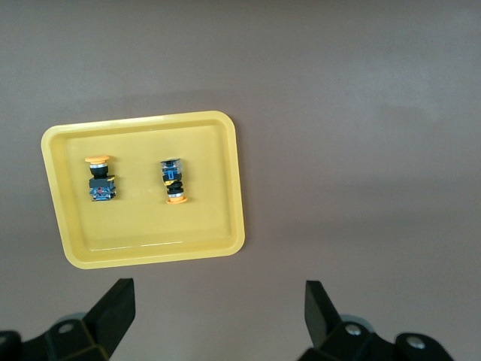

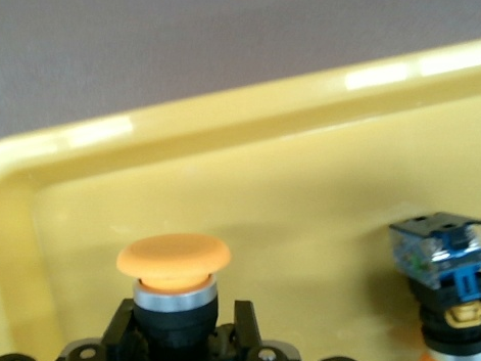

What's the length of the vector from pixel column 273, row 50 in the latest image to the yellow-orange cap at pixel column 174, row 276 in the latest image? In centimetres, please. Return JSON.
{"estimate_cm": 12.9}
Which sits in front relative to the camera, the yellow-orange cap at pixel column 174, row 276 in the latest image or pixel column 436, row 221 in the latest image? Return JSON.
{"estimate": "yellow-orange cap at pixel column 174, row 276 in the latest image"}
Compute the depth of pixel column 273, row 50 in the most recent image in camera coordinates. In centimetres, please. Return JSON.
{"estimate_cm": 19.9}
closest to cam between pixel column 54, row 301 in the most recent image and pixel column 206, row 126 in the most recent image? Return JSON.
{"estimate": "pixel column 206, row 126 in the most recent image"}
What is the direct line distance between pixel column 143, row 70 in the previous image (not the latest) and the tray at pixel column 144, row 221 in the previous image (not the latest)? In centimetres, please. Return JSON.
{"estimate_cm": 27.5}
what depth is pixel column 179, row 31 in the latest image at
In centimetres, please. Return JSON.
{"estimate_cm": 19.3}
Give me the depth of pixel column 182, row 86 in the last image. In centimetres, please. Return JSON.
{"estimate_cm": 19.5}
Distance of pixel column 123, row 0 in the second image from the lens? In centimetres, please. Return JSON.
{"estimate_cm": 19.0}
